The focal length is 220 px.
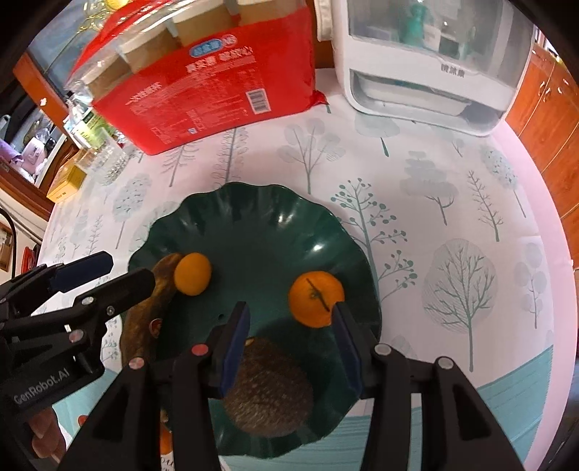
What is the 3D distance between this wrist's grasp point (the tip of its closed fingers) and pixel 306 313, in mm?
18

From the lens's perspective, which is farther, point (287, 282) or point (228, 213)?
point (228, 213)

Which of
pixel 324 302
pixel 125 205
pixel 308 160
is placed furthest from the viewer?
pixel 125 205

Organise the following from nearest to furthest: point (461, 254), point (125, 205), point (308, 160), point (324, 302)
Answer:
point (324, 302), point (461, 254), point (308, 160), point (125, 205)

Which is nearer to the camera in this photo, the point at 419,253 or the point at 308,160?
the point at 419,253

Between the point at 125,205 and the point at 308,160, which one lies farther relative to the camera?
the point at 125,205

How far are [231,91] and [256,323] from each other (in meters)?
0.249

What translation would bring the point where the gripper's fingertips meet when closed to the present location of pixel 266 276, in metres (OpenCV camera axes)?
(-0.021, -0.014, 0.051)

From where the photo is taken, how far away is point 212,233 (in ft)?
0.653

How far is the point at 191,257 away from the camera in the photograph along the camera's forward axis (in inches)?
6.73

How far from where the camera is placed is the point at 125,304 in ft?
0.295

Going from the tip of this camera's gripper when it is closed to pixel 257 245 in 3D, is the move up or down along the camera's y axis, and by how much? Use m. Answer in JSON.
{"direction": "up", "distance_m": 0.040}

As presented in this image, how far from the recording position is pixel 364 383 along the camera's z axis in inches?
2.47

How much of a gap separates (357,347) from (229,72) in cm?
26.6

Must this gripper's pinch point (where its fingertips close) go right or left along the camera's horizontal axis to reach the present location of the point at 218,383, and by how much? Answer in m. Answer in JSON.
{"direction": "left", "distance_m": 0.026}

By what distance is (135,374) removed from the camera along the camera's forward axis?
0.056m

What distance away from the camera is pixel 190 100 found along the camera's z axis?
0.201 metres

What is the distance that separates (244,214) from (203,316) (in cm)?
9.8

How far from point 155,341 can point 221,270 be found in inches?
3.64

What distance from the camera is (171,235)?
197 millimetres

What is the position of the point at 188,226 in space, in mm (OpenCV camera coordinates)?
(-100, -22, 200)

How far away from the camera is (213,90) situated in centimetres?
19.6

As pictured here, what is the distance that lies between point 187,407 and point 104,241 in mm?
317

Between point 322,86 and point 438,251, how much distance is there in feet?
0.963

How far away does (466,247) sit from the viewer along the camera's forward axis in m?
0.166

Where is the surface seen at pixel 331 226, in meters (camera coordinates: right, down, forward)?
(0.032, -0.017, 0.169)

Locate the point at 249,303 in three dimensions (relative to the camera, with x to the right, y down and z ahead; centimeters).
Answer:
(-3.4, 4.4, 17.5)
